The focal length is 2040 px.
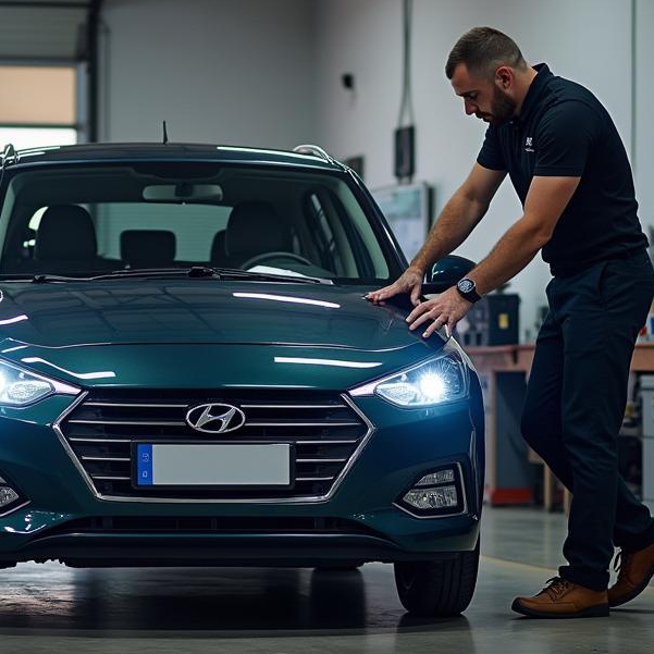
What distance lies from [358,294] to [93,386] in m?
1.19

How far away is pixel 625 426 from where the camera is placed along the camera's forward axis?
13.4 meters

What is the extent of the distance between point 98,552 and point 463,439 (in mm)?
1130

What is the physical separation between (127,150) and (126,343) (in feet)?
5.00

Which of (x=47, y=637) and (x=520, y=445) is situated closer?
(x=47, y=637)

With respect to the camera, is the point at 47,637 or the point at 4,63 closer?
the point at 47,637

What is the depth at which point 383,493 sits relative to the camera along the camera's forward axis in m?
5.88

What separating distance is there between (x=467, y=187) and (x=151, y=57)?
58.0ft

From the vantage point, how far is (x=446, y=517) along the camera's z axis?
603 cm

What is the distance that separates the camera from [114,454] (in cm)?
575

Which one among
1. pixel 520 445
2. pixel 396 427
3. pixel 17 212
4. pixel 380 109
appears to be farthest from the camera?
pixel 380 109

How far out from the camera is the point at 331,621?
6521mm

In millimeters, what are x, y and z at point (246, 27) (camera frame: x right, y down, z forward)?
(-972, -3612, 24658)

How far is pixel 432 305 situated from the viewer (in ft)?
20.6

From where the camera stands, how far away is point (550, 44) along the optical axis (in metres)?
17.8

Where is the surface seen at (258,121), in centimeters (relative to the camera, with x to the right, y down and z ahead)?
(-83, -248, 2463)

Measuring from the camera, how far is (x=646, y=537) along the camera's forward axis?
6.81 meters

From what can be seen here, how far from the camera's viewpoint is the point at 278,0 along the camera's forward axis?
81.4 ft

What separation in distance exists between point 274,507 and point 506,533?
5621 millimetres

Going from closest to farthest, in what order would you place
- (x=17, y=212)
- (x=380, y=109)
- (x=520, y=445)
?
(x=17, y=212) → (x=520, y=445) → (x=380, y=109)

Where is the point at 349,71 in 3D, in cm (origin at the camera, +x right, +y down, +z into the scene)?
(26, -292, 2336)

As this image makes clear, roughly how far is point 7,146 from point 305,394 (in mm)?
2229

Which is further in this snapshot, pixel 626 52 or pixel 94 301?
pixel 626 52
